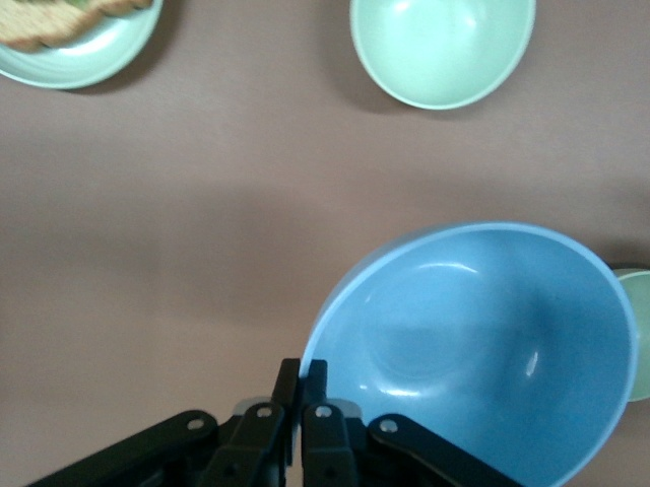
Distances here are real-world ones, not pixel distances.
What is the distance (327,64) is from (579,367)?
0.989 ft

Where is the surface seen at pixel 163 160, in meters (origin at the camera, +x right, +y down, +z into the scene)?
(-0.156, -0.082, 0.371)

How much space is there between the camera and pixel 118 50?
335 millimetres

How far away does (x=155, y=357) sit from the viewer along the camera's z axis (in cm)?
42.5

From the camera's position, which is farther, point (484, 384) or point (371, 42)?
point (371, 42)

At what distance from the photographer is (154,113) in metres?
0.360

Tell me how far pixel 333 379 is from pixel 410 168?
0.800 ft

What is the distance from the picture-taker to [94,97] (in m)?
0.356

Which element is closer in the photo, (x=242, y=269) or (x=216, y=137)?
(x=216, y=137)

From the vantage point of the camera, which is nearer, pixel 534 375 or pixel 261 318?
pixel 534 375

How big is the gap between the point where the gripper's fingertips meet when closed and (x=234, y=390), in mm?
302

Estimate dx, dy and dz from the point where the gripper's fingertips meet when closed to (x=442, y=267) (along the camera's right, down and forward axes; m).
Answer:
(0.064, -0.053, 0.020)

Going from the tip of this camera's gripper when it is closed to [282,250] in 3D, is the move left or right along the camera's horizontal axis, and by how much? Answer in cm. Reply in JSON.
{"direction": "left", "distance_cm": 3.5}

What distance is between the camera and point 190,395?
1.434 feet

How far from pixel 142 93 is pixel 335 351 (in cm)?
30.7

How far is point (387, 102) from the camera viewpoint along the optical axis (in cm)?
35.8

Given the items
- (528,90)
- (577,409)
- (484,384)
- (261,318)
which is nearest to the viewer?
(577,409)

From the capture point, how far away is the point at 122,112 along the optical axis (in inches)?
14.15

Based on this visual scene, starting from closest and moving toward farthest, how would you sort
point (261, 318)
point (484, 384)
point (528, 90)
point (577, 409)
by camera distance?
point (577, 409)
point (484, 384)
point (528, 90)
point (261, 318)

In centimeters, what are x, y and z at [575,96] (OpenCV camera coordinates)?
(22.5, -13.8, 35.5)

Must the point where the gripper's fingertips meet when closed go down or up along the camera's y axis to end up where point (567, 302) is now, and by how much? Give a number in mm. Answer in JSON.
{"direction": "up", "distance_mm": 39}

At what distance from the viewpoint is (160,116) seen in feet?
1.182

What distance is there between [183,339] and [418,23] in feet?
1.247

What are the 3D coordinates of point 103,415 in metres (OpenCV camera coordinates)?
(-0.257, 0.191, 0.445)

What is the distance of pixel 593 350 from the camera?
16.3 cm

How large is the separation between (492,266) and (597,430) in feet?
0.254

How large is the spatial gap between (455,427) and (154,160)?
0.335 meters
